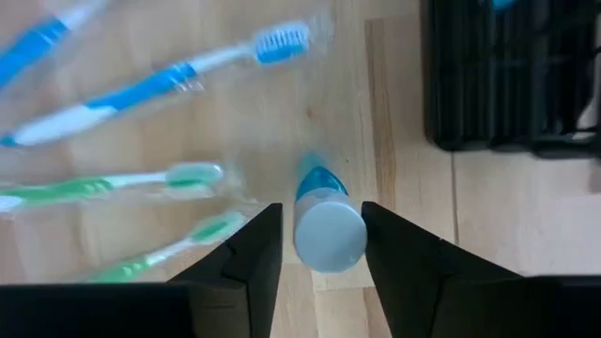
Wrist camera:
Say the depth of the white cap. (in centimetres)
8.8
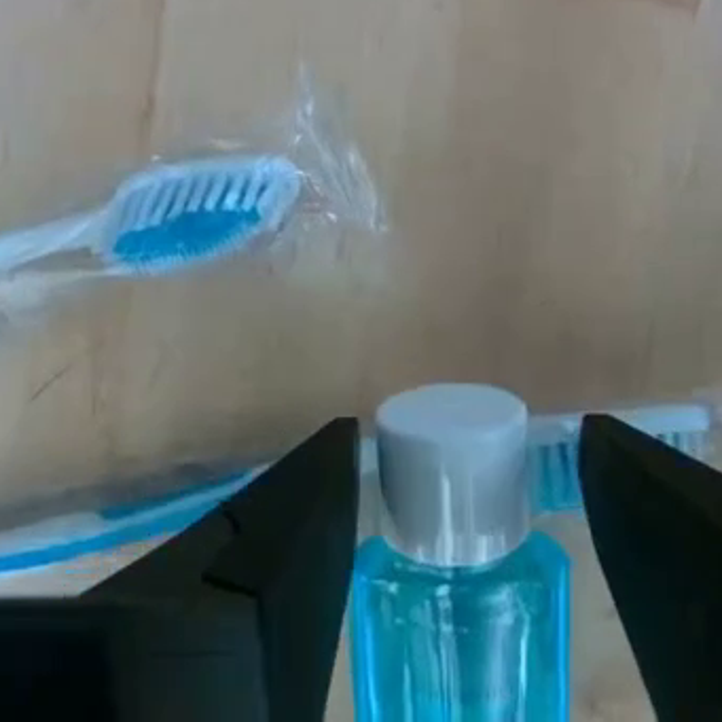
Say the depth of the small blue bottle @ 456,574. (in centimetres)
9.8
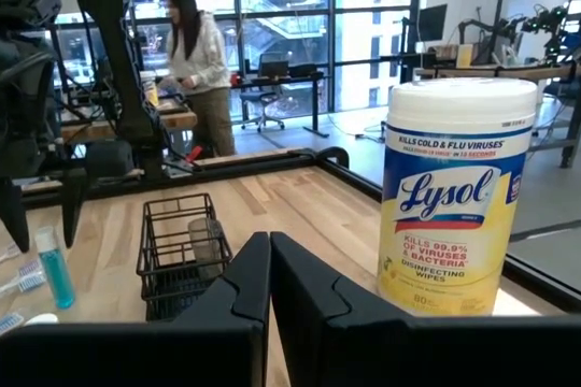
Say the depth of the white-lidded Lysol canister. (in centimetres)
27.1
